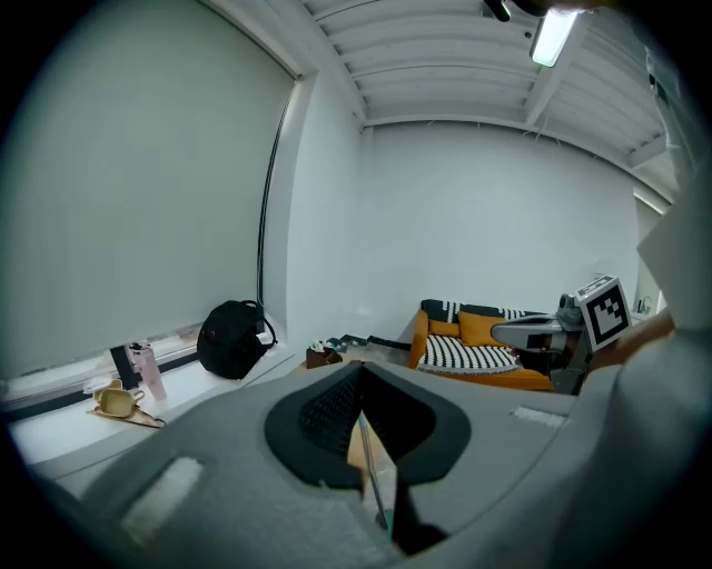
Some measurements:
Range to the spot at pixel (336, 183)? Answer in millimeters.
1364 mm.
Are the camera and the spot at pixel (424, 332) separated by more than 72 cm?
Yes.
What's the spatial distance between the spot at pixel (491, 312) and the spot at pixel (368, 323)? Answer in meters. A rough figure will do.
1.33 m.
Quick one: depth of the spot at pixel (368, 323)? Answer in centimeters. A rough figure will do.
196 cm.
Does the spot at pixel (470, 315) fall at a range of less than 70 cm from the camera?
No.
